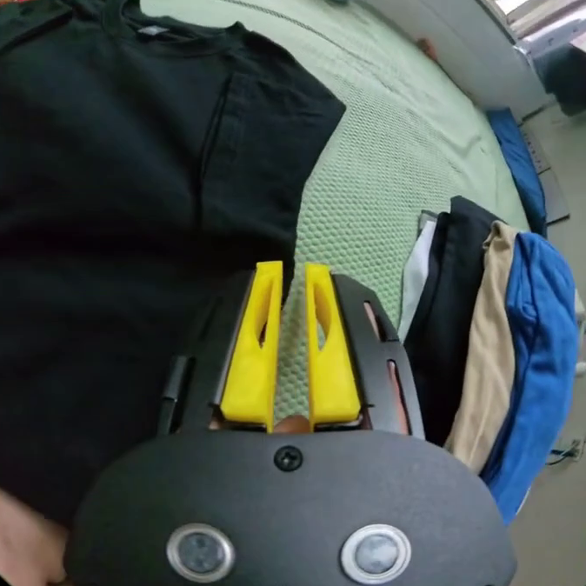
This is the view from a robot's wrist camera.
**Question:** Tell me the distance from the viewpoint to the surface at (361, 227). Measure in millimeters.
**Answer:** roughly 233 mm

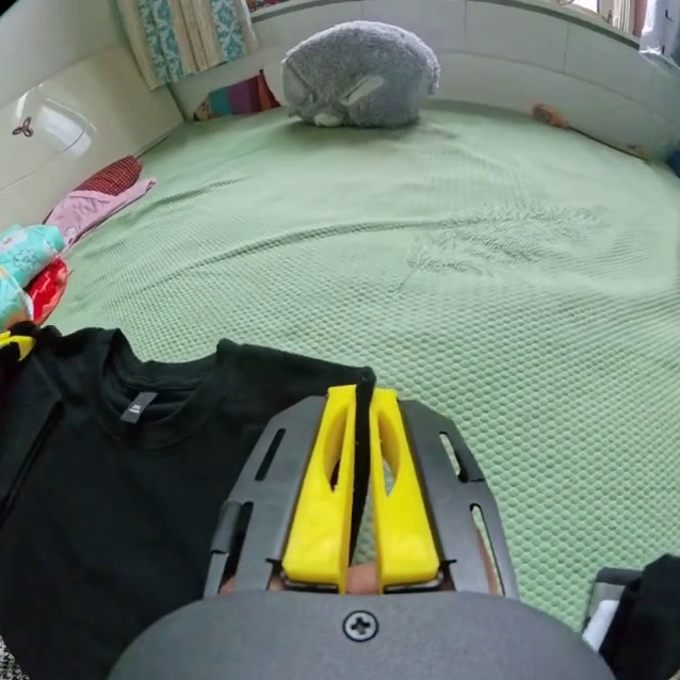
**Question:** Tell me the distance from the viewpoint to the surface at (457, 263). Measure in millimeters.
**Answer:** roughly 320 mm

